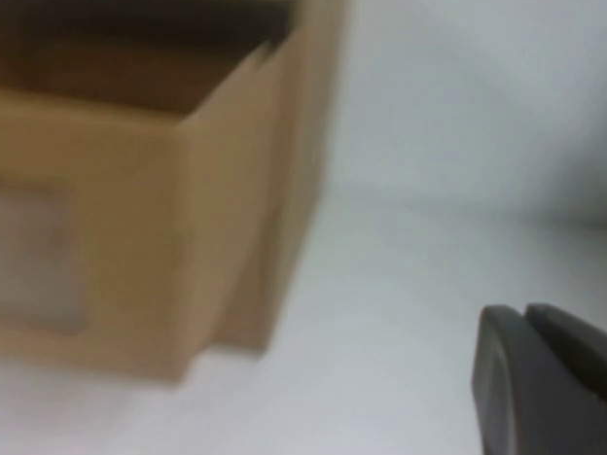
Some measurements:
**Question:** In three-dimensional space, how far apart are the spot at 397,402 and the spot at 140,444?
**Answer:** ~7.9 inches

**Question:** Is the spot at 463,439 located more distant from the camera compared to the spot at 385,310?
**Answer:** No

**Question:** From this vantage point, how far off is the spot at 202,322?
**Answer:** ~11.2 inches

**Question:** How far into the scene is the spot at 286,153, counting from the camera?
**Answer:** ~17.8 inches

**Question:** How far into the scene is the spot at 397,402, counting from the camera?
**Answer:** ~18.8 inches

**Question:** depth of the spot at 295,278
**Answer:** ~24.8 inches

